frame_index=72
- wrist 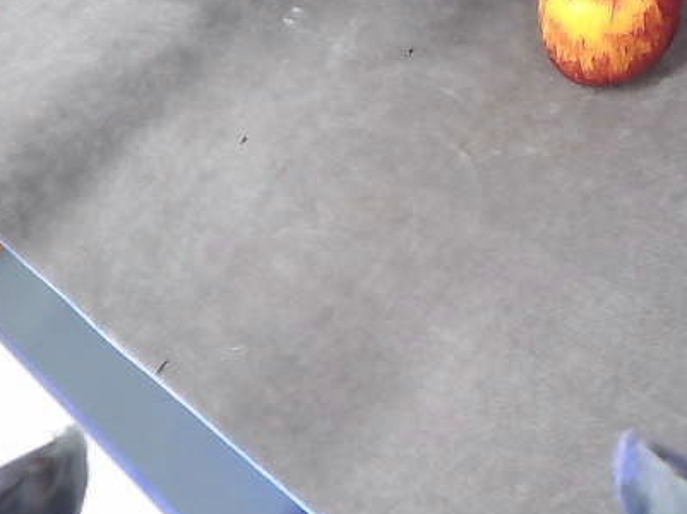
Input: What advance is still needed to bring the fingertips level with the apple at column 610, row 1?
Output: 27.6 cm.
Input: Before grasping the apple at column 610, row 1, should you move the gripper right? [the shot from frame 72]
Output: Yep.
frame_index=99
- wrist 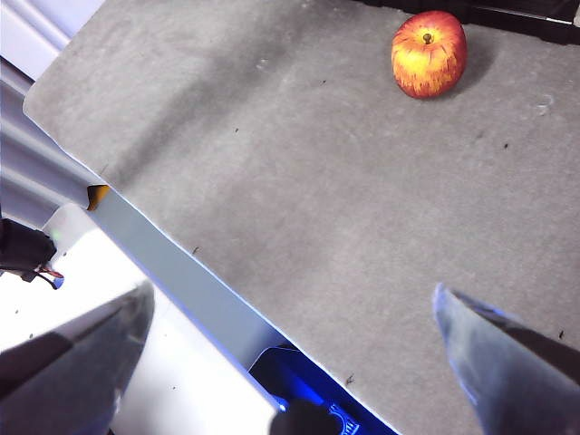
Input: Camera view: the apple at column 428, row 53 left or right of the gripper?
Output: Right.
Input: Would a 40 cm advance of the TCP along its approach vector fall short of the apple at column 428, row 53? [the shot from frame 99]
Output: Nope.
